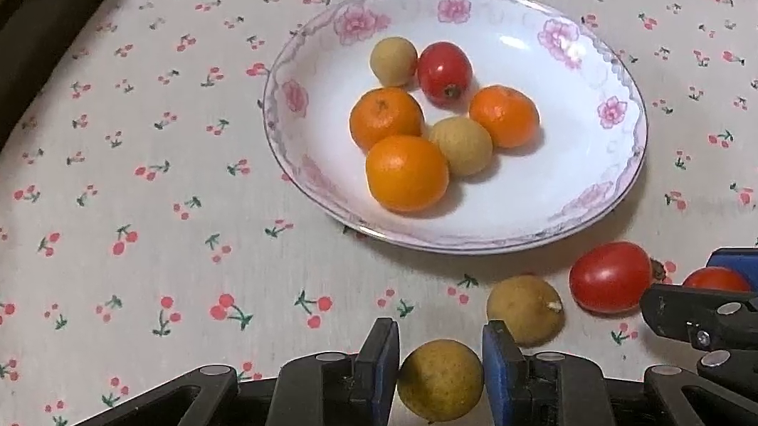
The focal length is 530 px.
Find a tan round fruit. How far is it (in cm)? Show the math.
Location: (526, 303)
Opposite edges: (497, 283), (556, 333)
Apparent size = √((556 − 497)² + (333 − 283)²) = 77 px
Real size ≈ 3.1 cm
Distance from the camera = focal length × real size ÷ apparent size = 530 × 3.1 ÷ 77 = 21.3 cm
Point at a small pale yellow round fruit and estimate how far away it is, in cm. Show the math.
Location: (439, 377)
Opposite edges: (411, 411), (472, 350)
Apparent size = √((472 − 411)² + (411 − 350)²) = 86 px
Real size ≈ 2.5 cm
Distance from the camera = focal length × real size ÷ apparent size = 530 × 2.5 ÷ 86 = 15.4 cm
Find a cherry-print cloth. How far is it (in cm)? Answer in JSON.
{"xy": [139, 242], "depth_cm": 22.3}
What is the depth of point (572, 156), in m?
0.263
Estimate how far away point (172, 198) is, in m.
0.239
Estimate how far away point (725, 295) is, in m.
0.139
